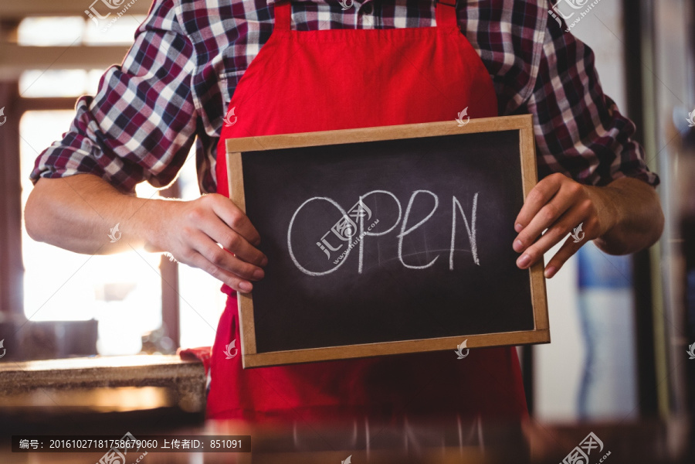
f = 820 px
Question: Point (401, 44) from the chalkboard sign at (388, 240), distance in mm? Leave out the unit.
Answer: 310

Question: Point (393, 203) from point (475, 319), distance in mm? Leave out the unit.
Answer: 186

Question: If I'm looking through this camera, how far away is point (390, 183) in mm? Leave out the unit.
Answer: 1076

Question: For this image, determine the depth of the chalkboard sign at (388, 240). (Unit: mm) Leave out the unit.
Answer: 1077

